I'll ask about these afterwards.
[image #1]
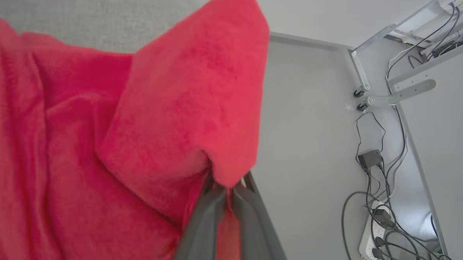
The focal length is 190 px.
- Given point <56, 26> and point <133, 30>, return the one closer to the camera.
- point <56, 26>
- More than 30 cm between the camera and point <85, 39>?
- no
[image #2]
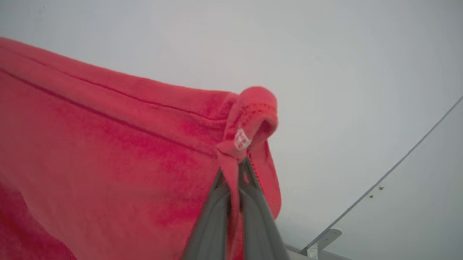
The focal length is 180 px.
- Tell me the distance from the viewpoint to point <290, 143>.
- roughly 39.4 cm
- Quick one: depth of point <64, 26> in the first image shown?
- roughly 18.2 cm
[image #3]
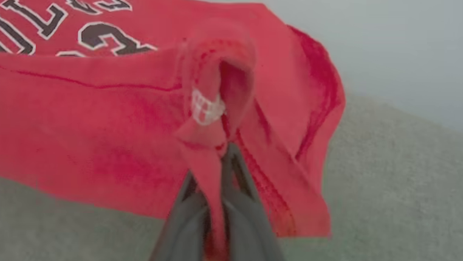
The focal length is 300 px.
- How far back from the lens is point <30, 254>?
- roughly 16.7 cm
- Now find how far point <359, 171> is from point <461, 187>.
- roughly 8.1 cm
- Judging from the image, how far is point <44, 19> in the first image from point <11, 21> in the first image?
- roughly 2.6 cm
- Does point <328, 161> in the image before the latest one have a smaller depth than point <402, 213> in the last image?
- no
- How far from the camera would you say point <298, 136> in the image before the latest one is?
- roughly 38.2 cm
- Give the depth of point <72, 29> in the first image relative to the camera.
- roughly 18.6 cm
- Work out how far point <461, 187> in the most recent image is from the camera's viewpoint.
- roughly 23.8 cm
